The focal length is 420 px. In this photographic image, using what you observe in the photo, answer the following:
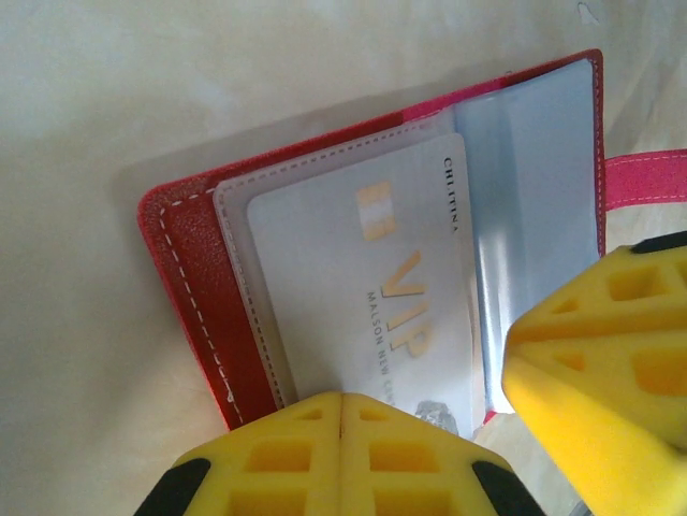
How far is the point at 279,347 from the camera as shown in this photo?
0.081m

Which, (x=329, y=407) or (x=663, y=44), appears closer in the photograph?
(x=329, y=407)

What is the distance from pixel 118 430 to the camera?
0.073 meters

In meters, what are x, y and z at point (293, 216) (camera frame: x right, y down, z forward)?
(-0.008, -0.008, 0.077)

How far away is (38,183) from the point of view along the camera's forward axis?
0.062 m

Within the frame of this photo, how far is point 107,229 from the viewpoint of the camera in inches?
2.68

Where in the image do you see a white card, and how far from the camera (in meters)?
(365, 290), 0.090 meters

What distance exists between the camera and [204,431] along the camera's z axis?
82 millimetres

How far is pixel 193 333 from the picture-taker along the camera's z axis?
0.239ft

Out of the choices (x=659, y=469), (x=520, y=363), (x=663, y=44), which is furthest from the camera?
(x=663, y=44)

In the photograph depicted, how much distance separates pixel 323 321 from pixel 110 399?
4.0 cm

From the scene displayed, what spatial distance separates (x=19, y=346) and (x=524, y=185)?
11.6 centimetres

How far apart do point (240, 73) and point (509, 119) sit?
6.8 cm

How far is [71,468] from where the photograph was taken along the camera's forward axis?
69mm

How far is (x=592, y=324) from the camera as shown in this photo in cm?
8.6

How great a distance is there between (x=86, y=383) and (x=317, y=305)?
0.042 m

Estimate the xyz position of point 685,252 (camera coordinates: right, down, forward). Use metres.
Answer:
(0.076, -0.002, 0.090)

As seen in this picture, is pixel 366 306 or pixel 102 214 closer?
pixel 102 214
